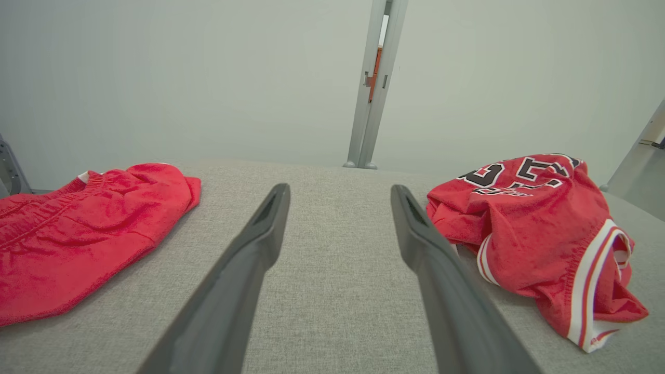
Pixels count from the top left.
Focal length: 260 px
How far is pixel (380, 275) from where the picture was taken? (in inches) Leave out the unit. 9.8
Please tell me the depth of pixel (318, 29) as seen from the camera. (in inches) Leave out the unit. 23.6
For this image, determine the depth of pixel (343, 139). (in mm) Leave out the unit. 747
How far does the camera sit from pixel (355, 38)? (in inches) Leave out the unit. 24.3
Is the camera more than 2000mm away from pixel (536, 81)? no
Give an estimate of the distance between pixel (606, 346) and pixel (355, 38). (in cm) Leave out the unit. 67.1
